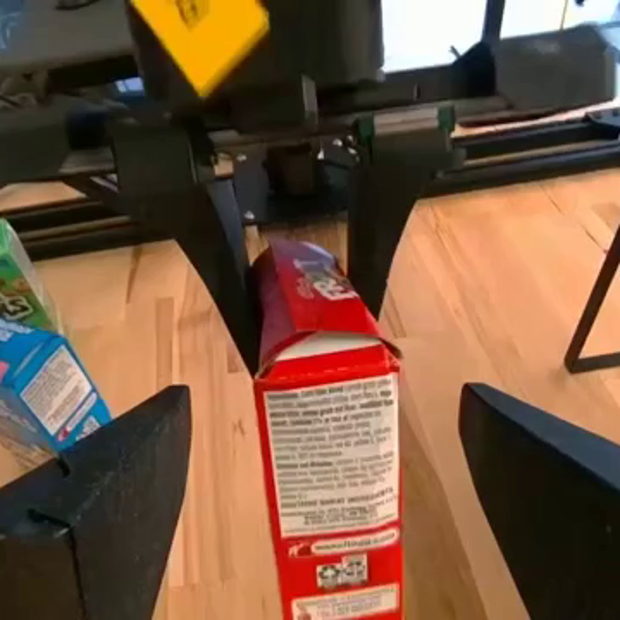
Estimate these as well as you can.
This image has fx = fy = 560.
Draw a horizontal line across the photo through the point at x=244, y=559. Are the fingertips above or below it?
above
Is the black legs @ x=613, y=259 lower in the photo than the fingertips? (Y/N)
N
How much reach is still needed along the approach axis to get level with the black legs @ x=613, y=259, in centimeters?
around 22.5 centimeters
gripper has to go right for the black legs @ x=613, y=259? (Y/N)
Y
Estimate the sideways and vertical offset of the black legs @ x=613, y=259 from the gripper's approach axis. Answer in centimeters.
right: 18.8 centimeters and down: 3.2 centimeters
